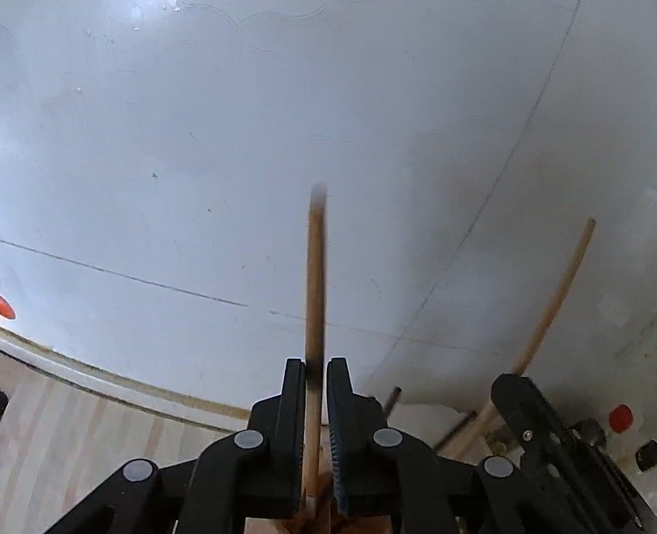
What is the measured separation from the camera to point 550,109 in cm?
14.0

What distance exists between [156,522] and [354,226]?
0.171m

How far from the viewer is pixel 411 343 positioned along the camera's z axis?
10.55 inches

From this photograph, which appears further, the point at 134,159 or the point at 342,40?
the point at 134,159

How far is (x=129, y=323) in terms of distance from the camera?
0.279 m

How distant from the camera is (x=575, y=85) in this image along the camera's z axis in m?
0.128

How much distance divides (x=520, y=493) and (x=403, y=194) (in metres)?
0.153

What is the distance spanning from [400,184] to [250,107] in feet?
0.278

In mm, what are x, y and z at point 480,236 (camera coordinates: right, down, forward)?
(90, -18, 197)

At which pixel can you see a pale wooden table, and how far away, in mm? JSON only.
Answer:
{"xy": [75, 439], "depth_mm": 312}

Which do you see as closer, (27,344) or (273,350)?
(273,350)

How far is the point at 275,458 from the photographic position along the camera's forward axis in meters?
0.072

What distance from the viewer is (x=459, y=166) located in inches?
6.64

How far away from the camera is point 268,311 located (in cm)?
25.3

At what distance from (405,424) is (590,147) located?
253 millimetres

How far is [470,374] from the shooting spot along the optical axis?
29.4cm

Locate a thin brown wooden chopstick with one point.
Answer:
(316, 287)

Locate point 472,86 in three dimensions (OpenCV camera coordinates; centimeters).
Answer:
(6.7, -8.3, 14.0)

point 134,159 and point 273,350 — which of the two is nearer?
point 134,159
